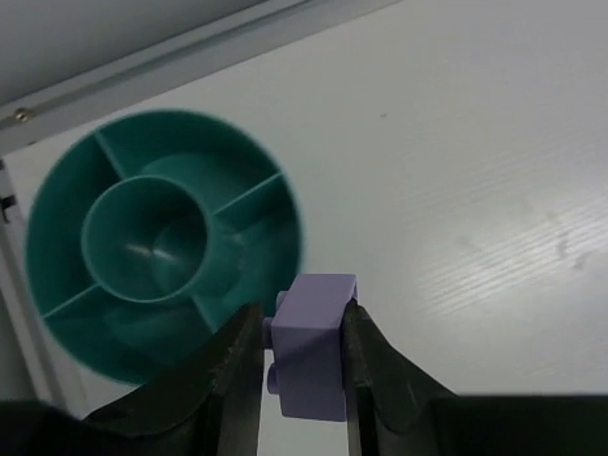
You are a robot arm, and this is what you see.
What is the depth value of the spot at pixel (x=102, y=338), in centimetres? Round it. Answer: 29
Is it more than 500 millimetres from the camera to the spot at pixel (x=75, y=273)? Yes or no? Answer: no
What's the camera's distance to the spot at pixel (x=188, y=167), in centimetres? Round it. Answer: 33
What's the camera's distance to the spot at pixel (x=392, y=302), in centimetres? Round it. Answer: 35
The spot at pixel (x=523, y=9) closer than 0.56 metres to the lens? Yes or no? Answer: yes
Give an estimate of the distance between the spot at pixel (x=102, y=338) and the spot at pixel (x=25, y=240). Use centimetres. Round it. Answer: 7
